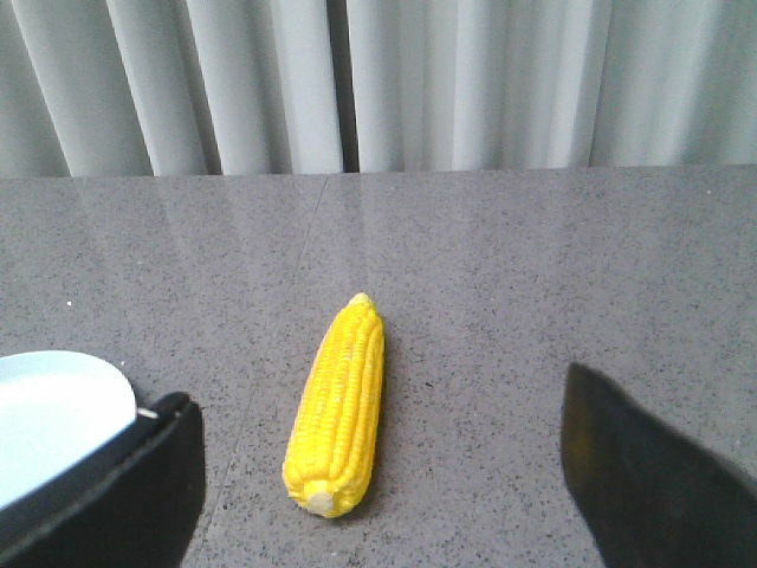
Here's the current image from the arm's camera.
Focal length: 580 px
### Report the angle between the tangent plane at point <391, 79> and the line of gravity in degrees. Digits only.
1

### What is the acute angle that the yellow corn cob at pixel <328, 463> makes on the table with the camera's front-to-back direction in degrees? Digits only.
9

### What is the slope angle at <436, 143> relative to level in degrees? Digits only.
90

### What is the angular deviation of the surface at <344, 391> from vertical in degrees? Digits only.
73

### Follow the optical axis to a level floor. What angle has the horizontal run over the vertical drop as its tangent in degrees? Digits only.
55

